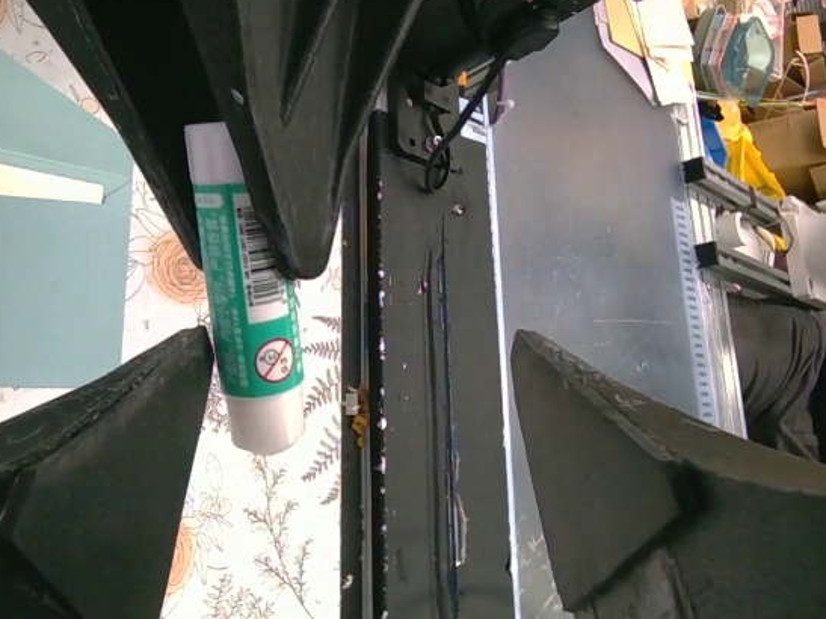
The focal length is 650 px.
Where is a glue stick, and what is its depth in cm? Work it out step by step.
Position in the image: (249, 293)
Edges: (209, 293), (290, 281)
Apparent span = √((290 - 209)² + (293 - 281)²) = 82 px
True span ≈ 1.8 cm
Distance = focal length · true span / apparent span = 650 · 1.8 / 82 = 14.3 cm
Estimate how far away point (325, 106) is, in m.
0.138
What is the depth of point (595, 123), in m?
0.686
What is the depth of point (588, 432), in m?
0.100
